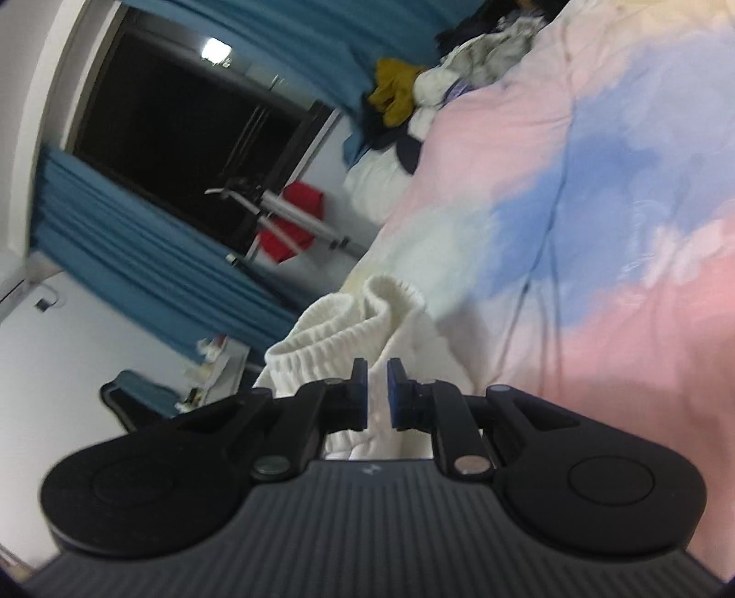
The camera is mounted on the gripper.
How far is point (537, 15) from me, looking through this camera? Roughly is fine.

0.9 m

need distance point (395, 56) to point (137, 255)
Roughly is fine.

1.8 m

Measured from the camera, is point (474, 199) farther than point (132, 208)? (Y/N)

N

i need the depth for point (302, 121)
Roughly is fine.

1.6 m

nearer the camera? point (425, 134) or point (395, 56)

point (425, 134)

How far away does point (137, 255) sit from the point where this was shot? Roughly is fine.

1.7 m

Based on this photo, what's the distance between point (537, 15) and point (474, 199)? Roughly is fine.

1.2 m

